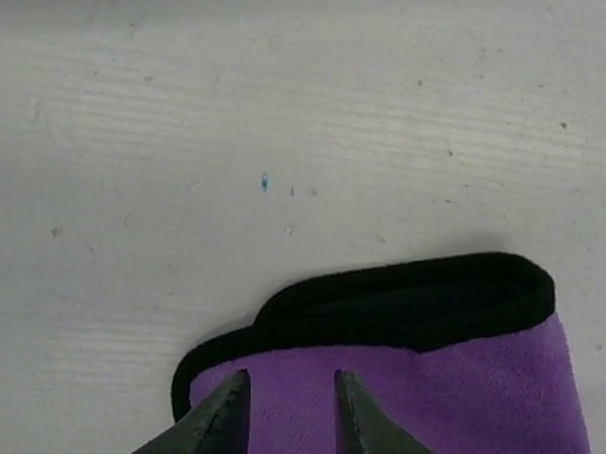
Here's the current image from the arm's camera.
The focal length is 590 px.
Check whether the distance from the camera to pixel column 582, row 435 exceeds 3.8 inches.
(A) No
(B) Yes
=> (B)
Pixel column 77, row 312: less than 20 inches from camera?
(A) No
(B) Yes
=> (B)
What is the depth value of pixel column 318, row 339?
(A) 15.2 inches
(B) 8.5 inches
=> (B)
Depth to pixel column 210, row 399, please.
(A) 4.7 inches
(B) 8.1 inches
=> (A)
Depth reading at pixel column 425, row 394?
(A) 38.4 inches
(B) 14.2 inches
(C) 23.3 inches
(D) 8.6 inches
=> (D)
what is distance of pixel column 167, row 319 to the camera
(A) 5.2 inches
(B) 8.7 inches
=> (B)
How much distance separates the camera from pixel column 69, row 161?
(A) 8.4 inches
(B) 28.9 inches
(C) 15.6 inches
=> (A)
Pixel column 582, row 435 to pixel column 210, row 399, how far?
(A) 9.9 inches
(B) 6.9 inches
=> (B)
